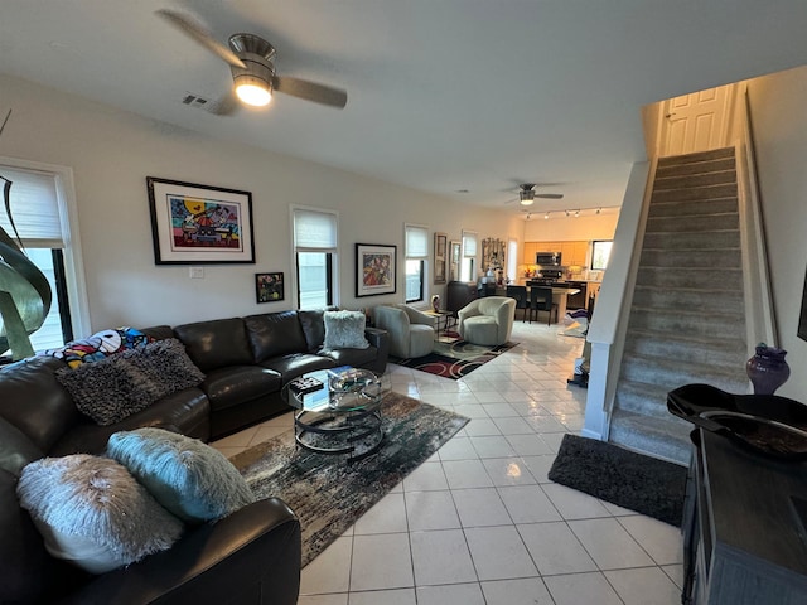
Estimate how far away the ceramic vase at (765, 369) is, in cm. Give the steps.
Opposite edges: (764, 343), (764, 395)
Real span ≈ 24.0 cm
Span in the image = 395 - 343 = 52 px
Focal length ≈ 330 px
Distance = focal length · real span / span in the image = 330 · 24.0 / 52 = 152.3 cm
